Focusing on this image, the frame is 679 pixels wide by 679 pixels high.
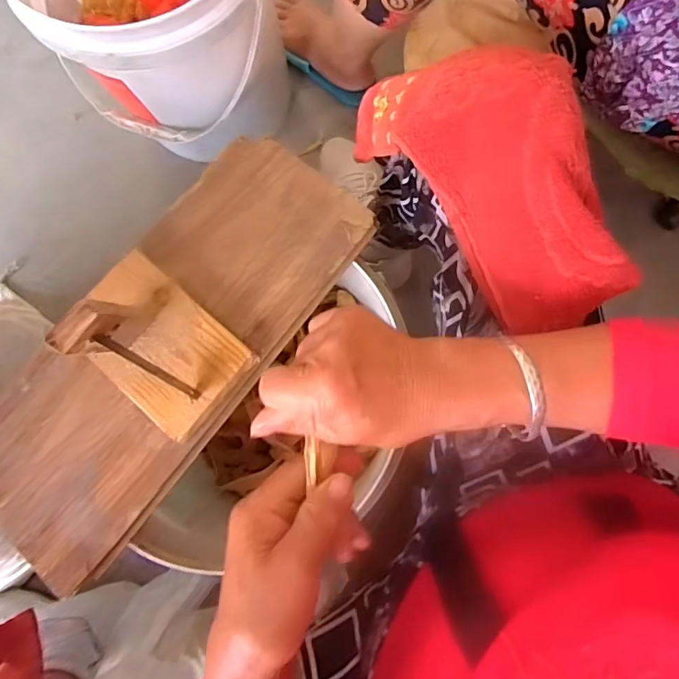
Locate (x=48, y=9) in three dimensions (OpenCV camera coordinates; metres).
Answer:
(-0.358, -0.412, 0.601)

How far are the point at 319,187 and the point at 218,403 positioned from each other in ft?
0.680

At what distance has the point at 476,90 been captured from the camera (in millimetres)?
309

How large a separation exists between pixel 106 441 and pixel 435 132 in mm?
367

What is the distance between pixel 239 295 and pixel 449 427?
23.2 cm

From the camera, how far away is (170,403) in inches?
17.00

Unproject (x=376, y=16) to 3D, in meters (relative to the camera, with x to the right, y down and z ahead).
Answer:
(0.046, -0.397, 0.564)

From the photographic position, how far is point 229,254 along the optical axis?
0.462 m

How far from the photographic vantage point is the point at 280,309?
452 millimetres

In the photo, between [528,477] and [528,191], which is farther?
[528,477]

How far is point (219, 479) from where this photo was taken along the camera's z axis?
643mm

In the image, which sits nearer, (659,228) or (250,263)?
(250,263)

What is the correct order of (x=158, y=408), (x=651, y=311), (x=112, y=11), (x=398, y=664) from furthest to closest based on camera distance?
(x=651, y=311)
(x=112, y=11)
(x=158, y=408)
(x=398, y=664)

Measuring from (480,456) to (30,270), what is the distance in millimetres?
758

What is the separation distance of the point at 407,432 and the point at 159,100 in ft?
1.732

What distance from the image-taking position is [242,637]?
0.984ft

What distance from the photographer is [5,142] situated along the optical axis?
854 millimetres

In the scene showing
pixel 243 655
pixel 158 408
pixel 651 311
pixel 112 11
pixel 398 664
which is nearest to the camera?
pixel 243 655

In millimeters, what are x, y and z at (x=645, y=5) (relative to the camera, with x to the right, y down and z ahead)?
(257, -280, 367)

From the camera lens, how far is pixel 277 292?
453 mm

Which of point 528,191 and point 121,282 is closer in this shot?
point 528,191

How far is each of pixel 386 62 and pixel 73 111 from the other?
531mm

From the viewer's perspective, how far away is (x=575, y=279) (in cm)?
33.9
